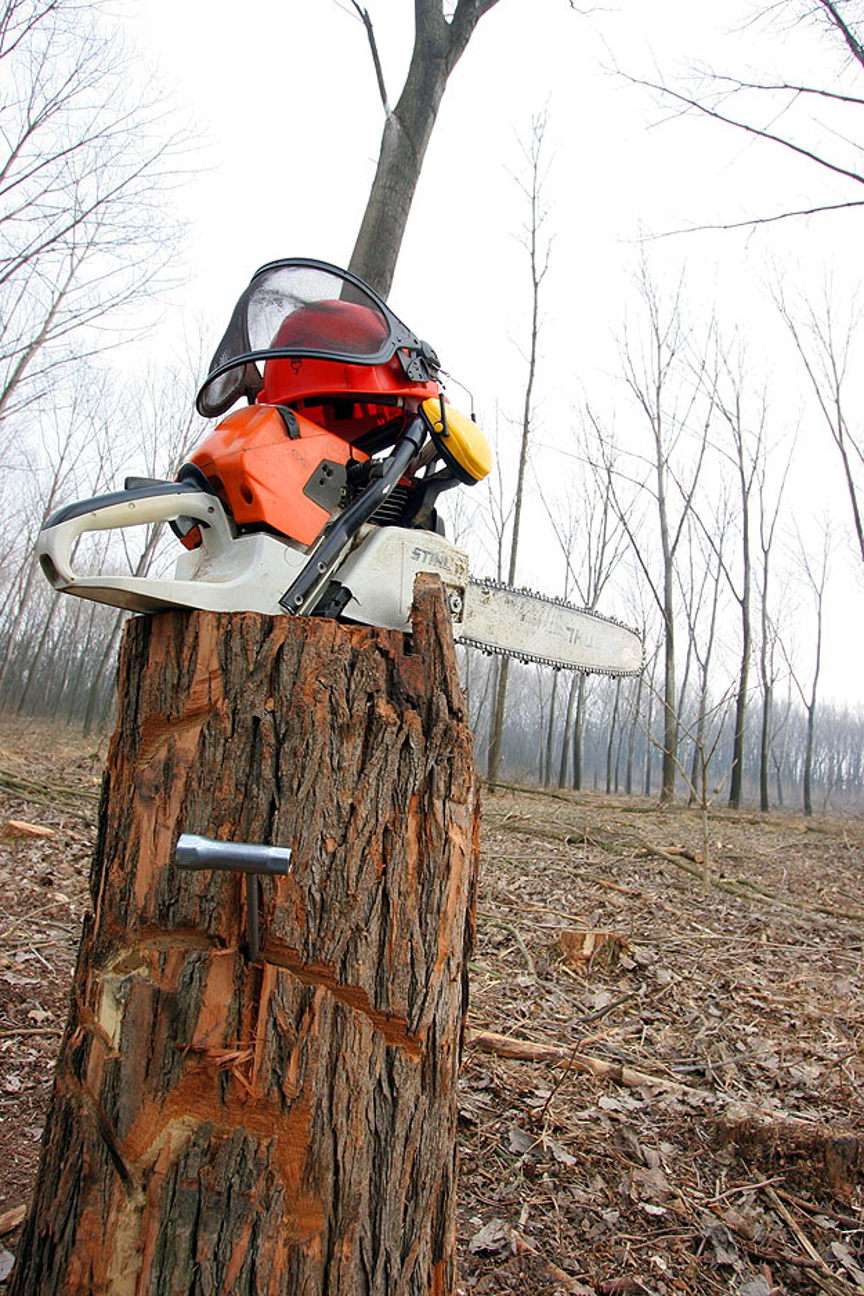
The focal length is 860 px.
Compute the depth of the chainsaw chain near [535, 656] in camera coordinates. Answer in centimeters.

~150.0cm

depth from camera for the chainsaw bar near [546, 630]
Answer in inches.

~59.6in

